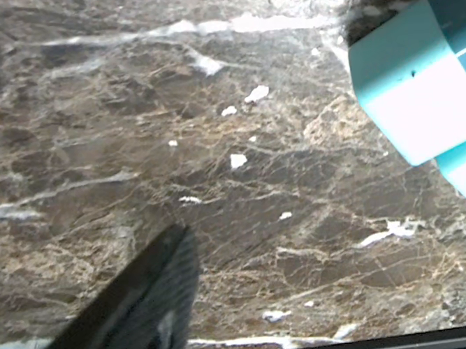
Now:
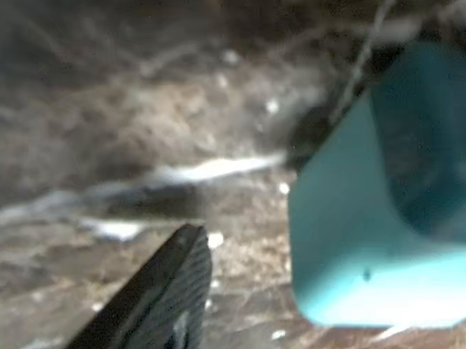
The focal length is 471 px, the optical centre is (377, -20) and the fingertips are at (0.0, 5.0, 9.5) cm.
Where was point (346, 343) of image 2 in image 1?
[334, 244]
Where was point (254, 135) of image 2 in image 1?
[305, 1]
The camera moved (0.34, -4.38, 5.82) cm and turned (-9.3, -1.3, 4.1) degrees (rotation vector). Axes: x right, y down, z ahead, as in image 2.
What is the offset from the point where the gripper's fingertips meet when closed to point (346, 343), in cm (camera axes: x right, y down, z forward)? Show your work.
Same point in image 1: (334, 244)
Lens distortion: small
With the camera's turn undone = (334, 244) rotated by (9.3, 1.3, -4.1) degrees = (362, 153)
Parallax in y = 153 - 343 = -190 px
Pixels from centre = 153 - (-20) = 173 px
Depth = (focal length * move down - pixels from centre * move ahead) / parallax = (471 * (-4.38) - 173 * 5.82) / (-190) = (-2062.98 - 1006.86) / (-190) = -3069.84 / (-190) = 16.2 cm
Right of the camera: about -1.1 cm
Down from the camera: about 11.8 cm
Offset = (right, down, depth) - fingertips = (-1.1, 11.8, 16.2) - (0.0, 5.0, 9.5) = (-1.1, 6.8, 6.7) cm
Between the fingers? no
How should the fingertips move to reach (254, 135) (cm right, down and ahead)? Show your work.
Same point in image 1: (305, 1)
Lens distortion: small
With the camera's turn undone = (305, 1) rotated by (9.3, 1.3, -4.1) degrees = (315, -71)
Parallax in y = -71 - 135 = -206 px
Pixels from centre = -71 - (-20) = -51 px
Depth = (focal length * move down - pixels from centre * move ahead) / parallax = (471 * (-4.38) - (-51) * 5.82) / (-206) = (-2062.98 - (-296.82)) / (-206) = -1766.16 / (-206) = 8.6 cm
Right of the camera: about -2.2 cm
Down from the camera: about 2.6 cm
Offset = (right, down, depth) - fingertips = (-2.2, 2.6, 8.6) - (0.0, 5.0, 9.5) = (-2.2, -2.4, -0.9) cm
Between the fingers? no
